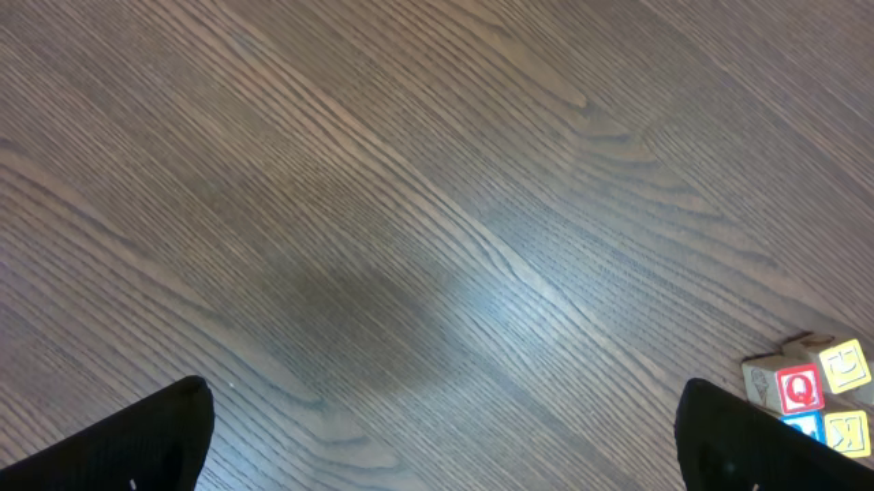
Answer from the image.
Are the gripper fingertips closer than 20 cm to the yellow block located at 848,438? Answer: No
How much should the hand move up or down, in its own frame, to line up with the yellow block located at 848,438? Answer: 17.3 cm down
